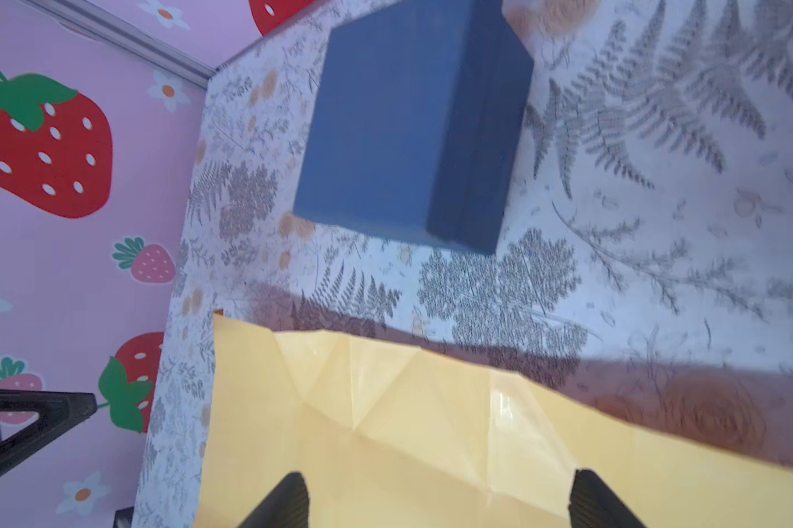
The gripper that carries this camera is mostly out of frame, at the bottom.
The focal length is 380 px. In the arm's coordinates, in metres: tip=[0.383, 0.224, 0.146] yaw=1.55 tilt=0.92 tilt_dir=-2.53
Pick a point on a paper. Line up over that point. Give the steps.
Paper: pixel (437, 450)
Spot straight below the gripper: (598, 437)
Gap right in the picture ≈ -0.108 m
Gap up in the picture ≈ -0.018 m
Picture right, in the arm's axes = (cos(yaw), sin(yaw)) = (cos(1.55), sin(1.55)) = (0.021, 1.000)
Picture up, in the arm's axes = (-sin(yaw), cos(yaw)) = (-1.000, 0.021)
Move = gap right × picture right + gap up × picture up = -0.108 × (0.021, 1.000) + (-0.018) × (-1.000, 0.021) = (0.016, -0.108) m
Target = tip + move = (0.383, 0.224) + (0.016, -0.108) = (0.399, 0.116) m
Distance to move = √(0.016² + (-0.108)²) = 0.109 m
Already lined up (within 0.02 m)? 0.109 ≥ 0.02, so no
